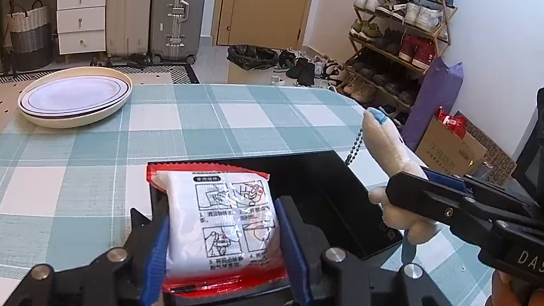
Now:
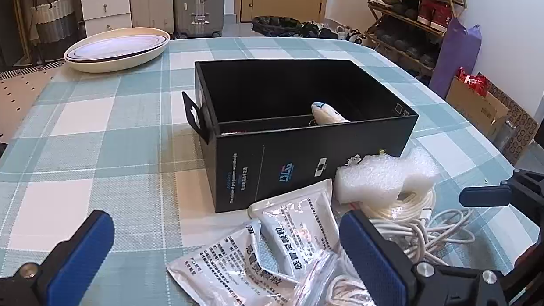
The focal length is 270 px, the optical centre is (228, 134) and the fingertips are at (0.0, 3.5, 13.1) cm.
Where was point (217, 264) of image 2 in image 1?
out of view
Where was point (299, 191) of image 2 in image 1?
out of view
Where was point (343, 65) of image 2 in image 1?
[327, 157]
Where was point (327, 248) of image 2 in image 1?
out of view
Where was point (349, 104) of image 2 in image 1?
[328, 201]
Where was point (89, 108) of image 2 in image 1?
[39, 178]
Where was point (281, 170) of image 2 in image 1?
out of view
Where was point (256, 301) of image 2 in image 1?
out of view
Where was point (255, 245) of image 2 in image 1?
out of view
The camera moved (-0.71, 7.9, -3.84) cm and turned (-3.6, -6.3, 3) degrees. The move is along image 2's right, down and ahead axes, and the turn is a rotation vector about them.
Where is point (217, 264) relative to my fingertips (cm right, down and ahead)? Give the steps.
Match in image 1: out of view, so can't triangulate
Estimated depth ~ 15.6 cm
Right of the camera ~ -0.7 cm
Down from the camera ~ 8.3 cm
From the fingertips = (right, down, depth) - fingertips = (-0.7, 8.3, 15.6) - (0.0, 3.5, 13.1) = (-0.7, 4.8, 2.5) cm
If I closed now, would that point be between the fingertips? no
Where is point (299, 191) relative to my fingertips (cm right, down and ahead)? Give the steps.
Match in image 1: out of view, so can't triangulate
Estimated depth ~ 19.7 cm
Right of the camera ~ 5.4 cm
Down from the camera ~ 4.4 cm
From the fingertips = (right, down, depth) - fingertips = (5.4, 4.4, 19.7) - (0.0, 3.5, 13.1) = (5.4, 0.9, 6.6) cm
If I closed now, would that point be between the fingertips? no
